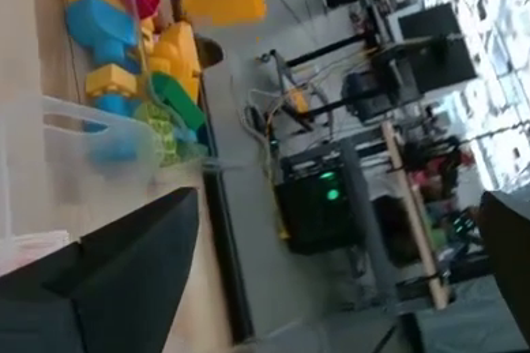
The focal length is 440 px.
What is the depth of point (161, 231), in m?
0.084
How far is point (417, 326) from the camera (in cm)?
557.8
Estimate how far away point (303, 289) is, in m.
3.029
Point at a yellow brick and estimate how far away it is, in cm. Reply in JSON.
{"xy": [111, 79], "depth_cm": 40.3}
